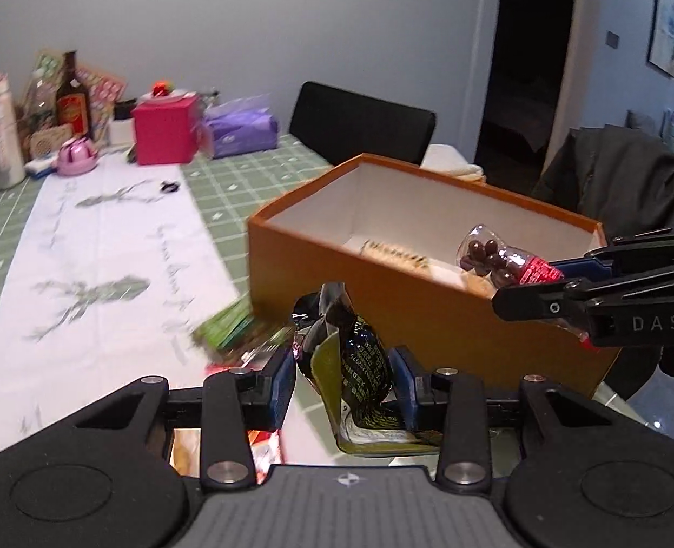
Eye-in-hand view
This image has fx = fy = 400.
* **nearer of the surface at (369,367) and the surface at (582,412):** The surface at (582,412)
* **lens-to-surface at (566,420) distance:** 8 centimeters
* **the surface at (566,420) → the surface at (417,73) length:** 137 centimeters
